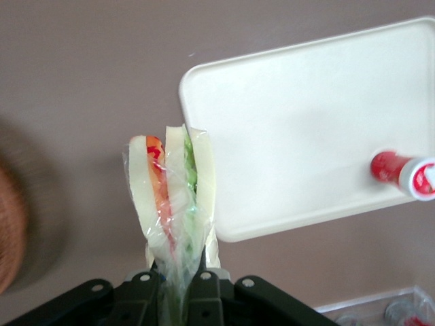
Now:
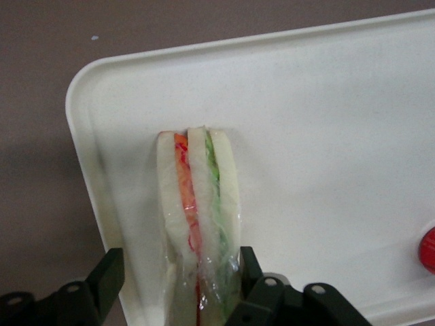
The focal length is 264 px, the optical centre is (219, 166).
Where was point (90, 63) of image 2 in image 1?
[188, 68]
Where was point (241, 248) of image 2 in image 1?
on the gripper
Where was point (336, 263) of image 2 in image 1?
[320, 175]
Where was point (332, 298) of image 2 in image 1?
on the gripper
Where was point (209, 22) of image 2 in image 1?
[247, 44]
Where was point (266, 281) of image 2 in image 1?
on the gripper
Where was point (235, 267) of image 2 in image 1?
moved
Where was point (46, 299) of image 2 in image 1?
on the gripper
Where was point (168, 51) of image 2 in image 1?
[227, 60]
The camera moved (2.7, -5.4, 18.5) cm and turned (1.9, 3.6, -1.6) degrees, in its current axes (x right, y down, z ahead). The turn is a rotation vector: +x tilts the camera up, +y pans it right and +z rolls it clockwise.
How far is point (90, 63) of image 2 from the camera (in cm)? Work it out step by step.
Match in image 1: (188, 68)
Lens distortion: small
Corrected for the turn = (188, 68) rotated by (-1.9, -3.6, 1.6) degrees = (174, 76)
Parallax in x = 174 - 90 = 84 px
Pixels from centre = 174 - 219 = -45 px
Depth = (focal length * move right - pixels from centre * move ahead) / parallax = (264 * 2.7 - (-45) * 18.5) / 84 = (712.8 - (-832.5)) / 84 = 1545.3 / 84 = 18.4 cm
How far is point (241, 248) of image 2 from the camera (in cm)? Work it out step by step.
Match in image 1: it moves with the camera, so can't triangulate
Estimated depth ≈ 14.7 cm
